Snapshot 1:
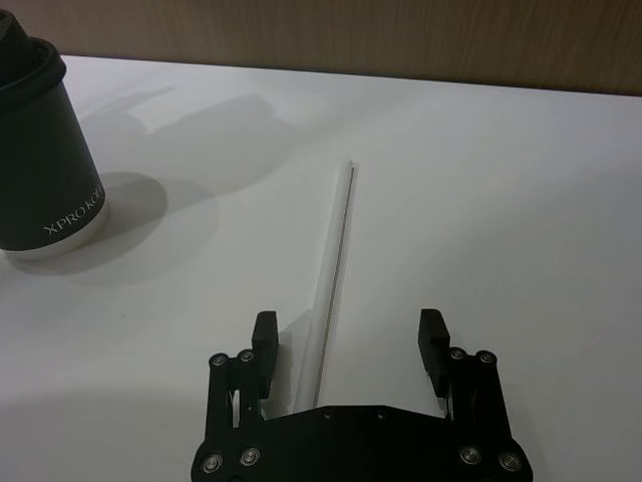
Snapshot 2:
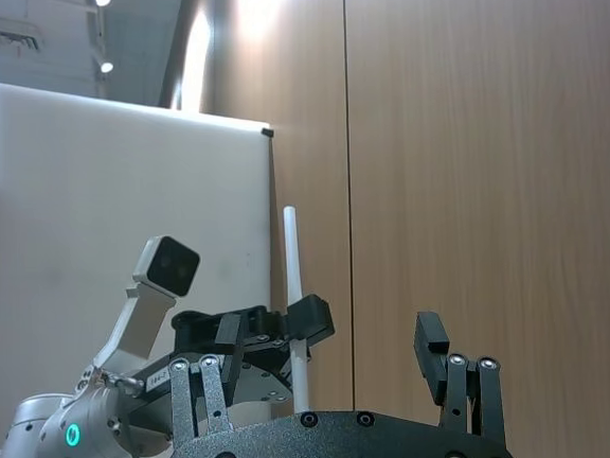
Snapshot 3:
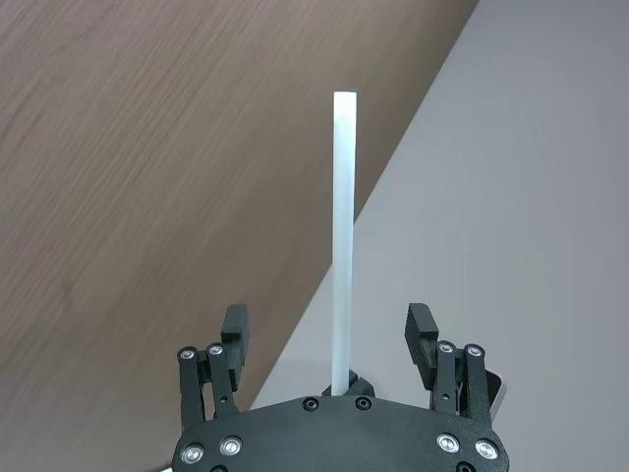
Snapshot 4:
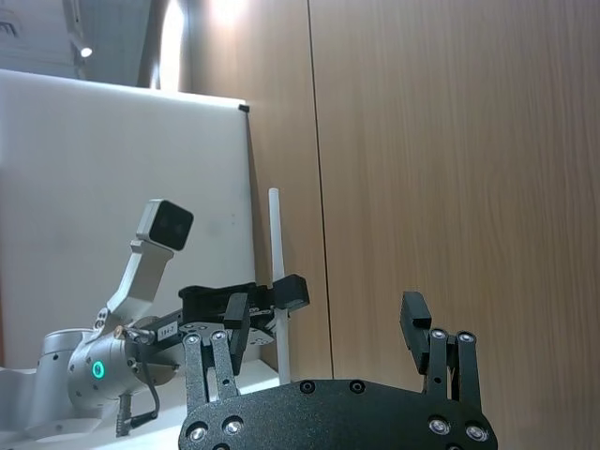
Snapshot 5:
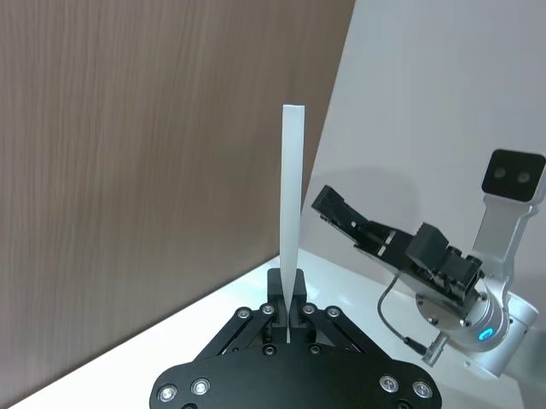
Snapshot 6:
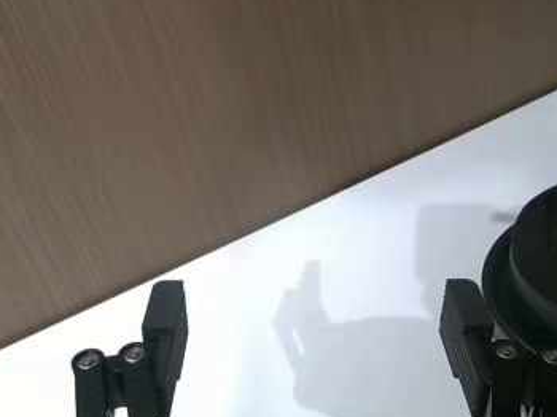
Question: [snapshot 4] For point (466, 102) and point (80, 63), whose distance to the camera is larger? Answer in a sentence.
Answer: Seen from the camera, of point (466, 102) and point (80, 63) the further one is point (80, 63).

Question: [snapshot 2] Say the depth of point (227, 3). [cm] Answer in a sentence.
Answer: The distance from the camera to point (227, 3) comes out to 155.4 cm.

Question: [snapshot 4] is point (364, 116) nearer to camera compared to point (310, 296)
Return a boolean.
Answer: True

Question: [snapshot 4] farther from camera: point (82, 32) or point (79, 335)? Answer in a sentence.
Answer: Of point (82, 32) and point (79, 335), the one sitting further away is point (82, 32).

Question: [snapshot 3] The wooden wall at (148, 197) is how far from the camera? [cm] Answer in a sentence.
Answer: Relative to the camera, the wooden wall at (148, 197) sits at a depth of 34.0 cm.

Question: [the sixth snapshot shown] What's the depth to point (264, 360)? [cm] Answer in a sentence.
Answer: From where the picture was taken, point (264, 360) is about 32.3 cm away.

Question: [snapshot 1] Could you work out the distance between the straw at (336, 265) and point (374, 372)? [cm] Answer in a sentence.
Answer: The distance from the straw at (336, 265) to point (374, 372) is 6.4 cm.

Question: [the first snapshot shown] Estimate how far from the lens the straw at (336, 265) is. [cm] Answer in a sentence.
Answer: The distance from the camera to the straw at (336, 265) is 21.7 cm.

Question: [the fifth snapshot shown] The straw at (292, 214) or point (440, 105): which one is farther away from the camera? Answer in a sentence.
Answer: Depth comparison of the straw at (292, 214) and point (440, 105): the farther is point (440, 105).

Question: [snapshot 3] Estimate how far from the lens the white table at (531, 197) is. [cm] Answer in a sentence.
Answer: From the lens, the white table at (531, 197) is about 75.2 cm away.

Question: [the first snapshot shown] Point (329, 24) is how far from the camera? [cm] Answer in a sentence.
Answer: Point (329, 24) appears at a camera distance of 35.4 cm.

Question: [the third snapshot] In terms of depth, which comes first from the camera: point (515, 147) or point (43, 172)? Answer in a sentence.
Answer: Of point (515, 147) and point (43, 172), the lower depth value goes to point (43, 172).

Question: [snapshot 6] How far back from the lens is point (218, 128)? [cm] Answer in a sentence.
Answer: Looking through the camera, point (218, 128) is about 38.1 cm away.

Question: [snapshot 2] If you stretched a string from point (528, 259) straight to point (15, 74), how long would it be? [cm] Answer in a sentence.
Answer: Point (528, 259) and point (15, 74) are 404.4 cm apart.

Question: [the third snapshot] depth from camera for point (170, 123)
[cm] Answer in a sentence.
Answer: The distance from the camera to point (170, 123) is 32.4 cm.

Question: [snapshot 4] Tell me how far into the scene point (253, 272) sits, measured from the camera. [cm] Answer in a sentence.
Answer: The camera is separated from point (253, 272) by 100.2 cm.

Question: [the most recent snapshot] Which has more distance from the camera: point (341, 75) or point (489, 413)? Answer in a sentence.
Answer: Comparing point (489, 413) with point (341, 75), the object at greater depth is point (341, 75).

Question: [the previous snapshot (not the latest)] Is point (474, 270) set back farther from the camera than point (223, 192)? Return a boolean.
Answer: False

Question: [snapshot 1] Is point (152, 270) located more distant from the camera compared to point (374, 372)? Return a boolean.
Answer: True

